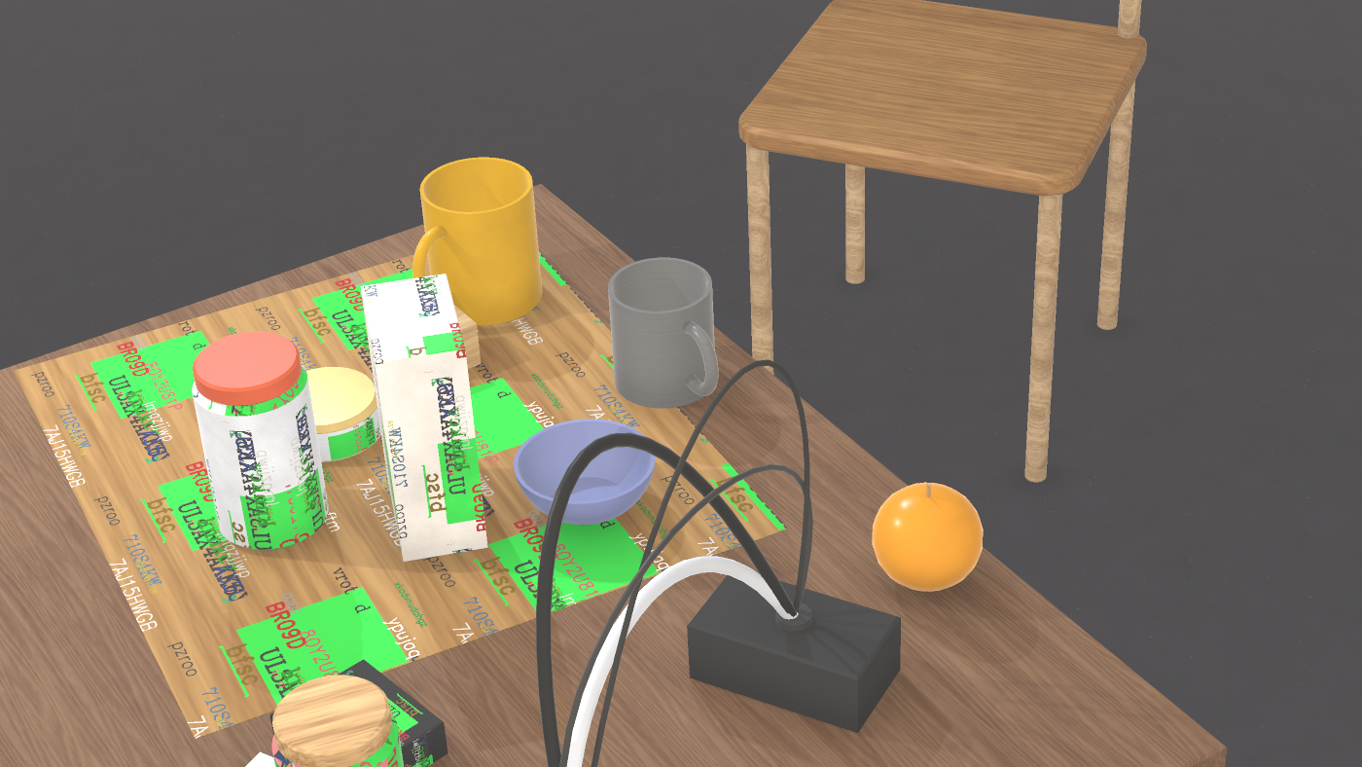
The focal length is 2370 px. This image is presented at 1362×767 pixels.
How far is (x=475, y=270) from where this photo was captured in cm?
189.2

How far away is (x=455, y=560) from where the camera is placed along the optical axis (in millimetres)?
1675

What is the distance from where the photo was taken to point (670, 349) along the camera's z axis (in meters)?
1.786

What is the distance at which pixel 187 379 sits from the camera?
73.86 inches

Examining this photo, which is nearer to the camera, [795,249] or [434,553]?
[434,553]

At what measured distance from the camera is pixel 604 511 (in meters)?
1.668

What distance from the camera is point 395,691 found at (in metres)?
1.522

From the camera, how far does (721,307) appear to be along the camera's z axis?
3.471 m

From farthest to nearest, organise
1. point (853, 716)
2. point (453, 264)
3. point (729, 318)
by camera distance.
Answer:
point (729, 318) → point (453, 264) → point (853, 716)

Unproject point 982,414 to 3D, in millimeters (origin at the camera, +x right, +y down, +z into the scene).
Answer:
(410, 42, 3225)

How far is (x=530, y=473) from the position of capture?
171.9cm

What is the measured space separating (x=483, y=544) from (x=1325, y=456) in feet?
5.709

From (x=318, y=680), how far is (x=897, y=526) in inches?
16.97

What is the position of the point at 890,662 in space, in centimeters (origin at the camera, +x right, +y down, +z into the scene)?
(13.6, 18.1, 153.6)

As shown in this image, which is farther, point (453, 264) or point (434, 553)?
point (453, 264)

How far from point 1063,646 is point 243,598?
0.565 m

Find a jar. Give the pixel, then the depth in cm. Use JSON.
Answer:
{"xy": [260, 440], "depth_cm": 163.1}

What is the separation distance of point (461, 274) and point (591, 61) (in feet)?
7.497
